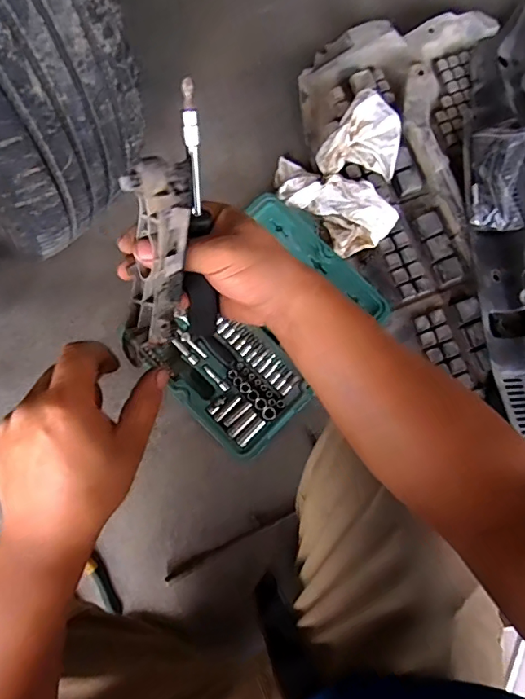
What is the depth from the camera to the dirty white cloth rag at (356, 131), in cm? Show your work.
Edge pixels: (369, 89), (370, 171)
Actual size across the line of sight ≈ 13.8 cm
Size in the image = √((370 - 369)² + (171 - 89)²) = 82 px
Focal length ≈ 470 px
Distance = focal length · actual size / size in the image = 470 · 13.8 / 82 = 79.1 cm
